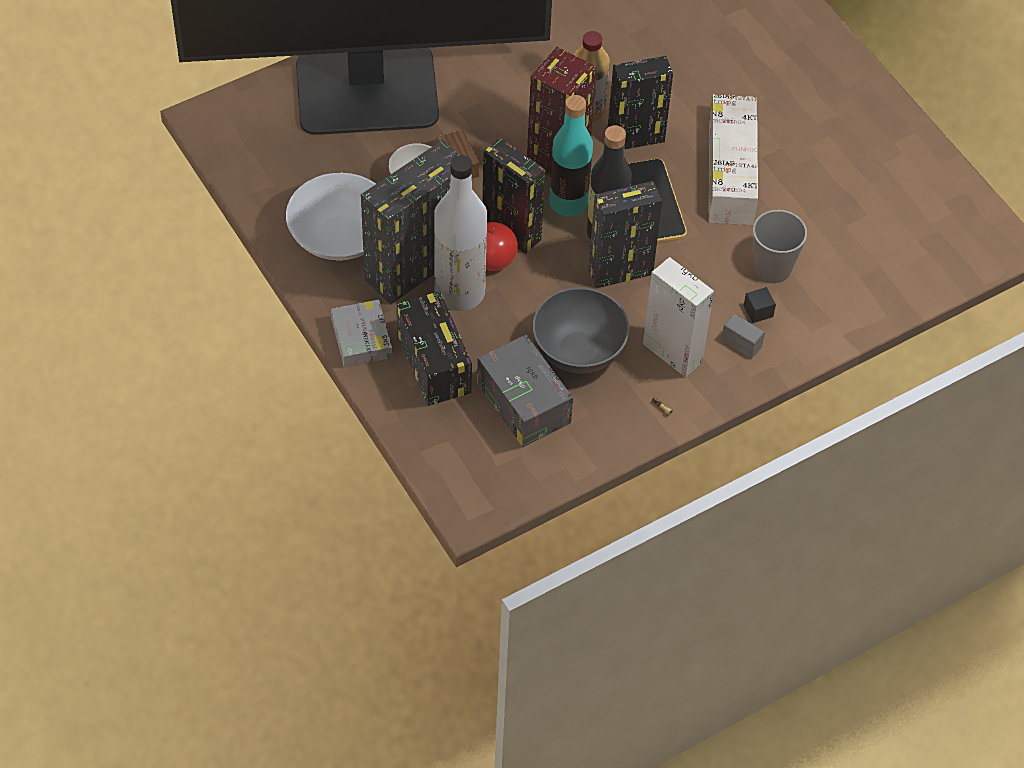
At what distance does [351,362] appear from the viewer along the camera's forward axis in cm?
342.1

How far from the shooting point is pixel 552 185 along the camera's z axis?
356.1 cm

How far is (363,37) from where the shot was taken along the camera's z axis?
361.3 cm

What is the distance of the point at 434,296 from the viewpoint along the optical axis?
3407 mm

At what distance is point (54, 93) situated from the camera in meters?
4.64

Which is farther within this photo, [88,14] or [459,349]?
[88,14]

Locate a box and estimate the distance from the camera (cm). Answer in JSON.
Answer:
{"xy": [514, 192], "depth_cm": 345.5}

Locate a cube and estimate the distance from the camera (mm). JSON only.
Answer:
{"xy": [759, 305], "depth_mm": 3467}

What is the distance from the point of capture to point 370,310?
11.320 ft

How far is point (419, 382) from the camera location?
3.40 metres

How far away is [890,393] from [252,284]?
1.21m

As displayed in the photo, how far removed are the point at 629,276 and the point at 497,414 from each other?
12.37 inches

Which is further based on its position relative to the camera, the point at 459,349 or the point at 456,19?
the point at 456,19

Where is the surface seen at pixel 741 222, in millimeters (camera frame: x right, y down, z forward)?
(353, -248, 3589)

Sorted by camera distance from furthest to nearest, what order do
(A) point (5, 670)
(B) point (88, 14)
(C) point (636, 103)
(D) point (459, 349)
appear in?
(B) point (88, 14) > (A) point (5, 670) > (C) point (636, 103) > (D) point (459, 349)

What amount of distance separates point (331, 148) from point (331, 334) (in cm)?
35.6

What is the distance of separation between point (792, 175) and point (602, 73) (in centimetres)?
33.8

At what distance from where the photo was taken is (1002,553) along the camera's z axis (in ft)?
13.10

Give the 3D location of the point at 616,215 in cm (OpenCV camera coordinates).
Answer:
(15.1, -24.4, 338.0)
